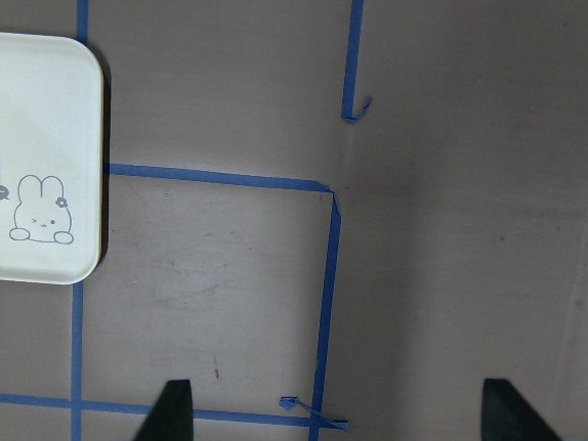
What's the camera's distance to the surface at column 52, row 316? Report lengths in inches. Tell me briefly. Relative to the camera, the surface at column 52, row 316 sits at a depth of 18.4in.
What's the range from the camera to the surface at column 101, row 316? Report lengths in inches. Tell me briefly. The distance from the camera to the surface at column 101, row 316 is 18.4in.
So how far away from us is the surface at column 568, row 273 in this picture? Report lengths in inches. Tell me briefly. In this image, the depth of the surface at column 568, row 273 is roughly 17.9in.
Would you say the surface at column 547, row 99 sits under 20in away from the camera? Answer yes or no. yes
